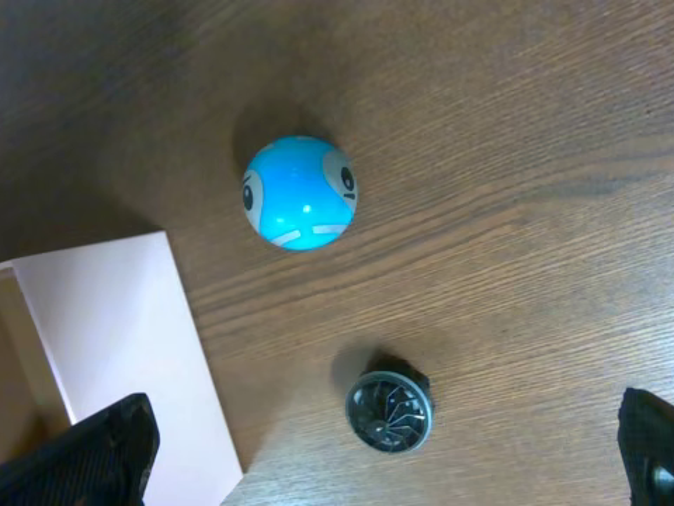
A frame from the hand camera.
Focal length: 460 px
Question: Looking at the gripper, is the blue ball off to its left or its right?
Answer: left

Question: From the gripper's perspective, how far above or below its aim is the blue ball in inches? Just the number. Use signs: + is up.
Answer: 0.4

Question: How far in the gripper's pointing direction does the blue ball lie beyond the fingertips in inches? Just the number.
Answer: 5.6

